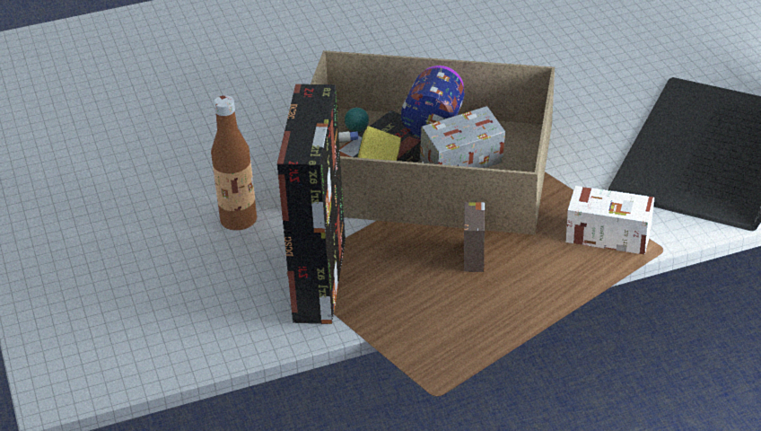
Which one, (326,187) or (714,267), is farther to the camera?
(714,267)

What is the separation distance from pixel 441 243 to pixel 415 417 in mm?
728

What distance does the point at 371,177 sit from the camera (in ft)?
7.467

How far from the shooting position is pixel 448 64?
2470 mm

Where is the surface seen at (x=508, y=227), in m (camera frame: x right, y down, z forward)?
(0.202, 0.019, 2.290)

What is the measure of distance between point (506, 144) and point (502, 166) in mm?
64

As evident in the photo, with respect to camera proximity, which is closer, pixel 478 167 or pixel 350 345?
pixel 350 345

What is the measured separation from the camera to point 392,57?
248.2 cm

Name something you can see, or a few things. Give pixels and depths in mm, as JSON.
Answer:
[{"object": "jar", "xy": [432, 99], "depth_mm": 2329}, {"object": "bottle", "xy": [232, 170], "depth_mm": 2247}]

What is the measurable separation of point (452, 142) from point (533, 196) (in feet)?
0.495

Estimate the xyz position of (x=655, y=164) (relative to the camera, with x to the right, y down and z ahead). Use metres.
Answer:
(0.456, -0.084, 2.400)

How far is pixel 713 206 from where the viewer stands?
230.9 cm

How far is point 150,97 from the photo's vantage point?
8.614 feet

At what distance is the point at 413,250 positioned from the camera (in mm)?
2269

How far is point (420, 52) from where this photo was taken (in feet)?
8.893

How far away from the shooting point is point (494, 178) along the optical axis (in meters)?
2.233

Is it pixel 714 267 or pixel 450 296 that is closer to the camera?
pixel 450 296

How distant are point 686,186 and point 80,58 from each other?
3.801 feet
